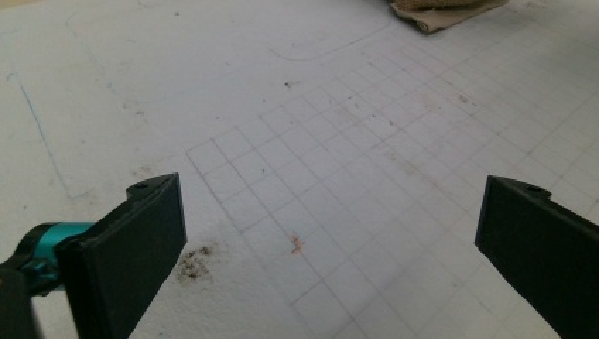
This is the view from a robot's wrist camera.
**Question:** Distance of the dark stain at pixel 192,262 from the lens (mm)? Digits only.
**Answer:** 162

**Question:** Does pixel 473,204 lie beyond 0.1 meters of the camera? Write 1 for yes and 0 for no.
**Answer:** 1

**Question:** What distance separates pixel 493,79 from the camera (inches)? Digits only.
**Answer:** 10.7

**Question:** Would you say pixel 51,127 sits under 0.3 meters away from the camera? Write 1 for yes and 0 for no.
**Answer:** 1

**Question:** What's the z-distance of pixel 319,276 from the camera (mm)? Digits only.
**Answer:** 161

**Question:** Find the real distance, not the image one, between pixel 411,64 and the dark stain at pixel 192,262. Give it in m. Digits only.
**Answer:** 0.244

